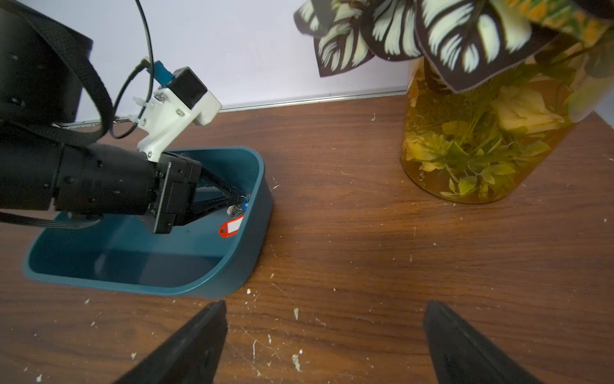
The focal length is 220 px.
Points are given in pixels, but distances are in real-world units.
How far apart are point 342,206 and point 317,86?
259 millimetres

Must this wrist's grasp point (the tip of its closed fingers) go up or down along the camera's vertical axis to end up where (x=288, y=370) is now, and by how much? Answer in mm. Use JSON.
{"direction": "down", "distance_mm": 95}

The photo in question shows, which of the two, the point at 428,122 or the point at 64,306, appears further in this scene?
the point at 64,306

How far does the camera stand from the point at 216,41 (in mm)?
388

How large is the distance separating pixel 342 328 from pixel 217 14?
465 mm

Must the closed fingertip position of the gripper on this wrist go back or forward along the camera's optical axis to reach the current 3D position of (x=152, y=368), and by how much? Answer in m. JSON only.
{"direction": "back", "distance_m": 0.032}

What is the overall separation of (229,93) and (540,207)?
534mm

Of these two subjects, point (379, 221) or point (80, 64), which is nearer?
point (80, 64)

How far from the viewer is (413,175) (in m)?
0.278

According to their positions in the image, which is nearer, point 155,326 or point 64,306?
point 155,326

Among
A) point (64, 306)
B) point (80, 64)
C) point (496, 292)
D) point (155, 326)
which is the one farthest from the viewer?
point (64, 306)

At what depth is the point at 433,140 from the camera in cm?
22.4

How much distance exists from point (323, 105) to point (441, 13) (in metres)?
0.360

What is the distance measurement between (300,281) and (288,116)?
316mm

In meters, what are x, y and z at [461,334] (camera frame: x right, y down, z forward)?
(0.046, 0.042, 0.068)

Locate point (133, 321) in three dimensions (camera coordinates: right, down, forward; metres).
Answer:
(-0.201, 0.133, 0.238)

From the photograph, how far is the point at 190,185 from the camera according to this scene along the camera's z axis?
0.714 ft

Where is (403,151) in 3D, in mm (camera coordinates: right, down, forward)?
(116, -51, 285)

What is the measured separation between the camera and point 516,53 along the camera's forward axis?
0.284 ft

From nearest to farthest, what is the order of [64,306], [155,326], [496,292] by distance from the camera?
[496,292] → [155,326] → [64,306]

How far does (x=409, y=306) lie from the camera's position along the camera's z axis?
0.204 m

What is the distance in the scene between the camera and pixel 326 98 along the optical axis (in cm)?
44.5

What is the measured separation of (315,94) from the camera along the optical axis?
1.445 feet

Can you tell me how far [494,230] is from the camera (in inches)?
9.21

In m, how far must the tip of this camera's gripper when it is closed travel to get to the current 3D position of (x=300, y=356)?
0.133

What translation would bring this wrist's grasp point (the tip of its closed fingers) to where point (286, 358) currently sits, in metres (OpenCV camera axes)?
(-0.027, 0.090, 0.100)

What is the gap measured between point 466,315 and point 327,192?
19.2 centimetres
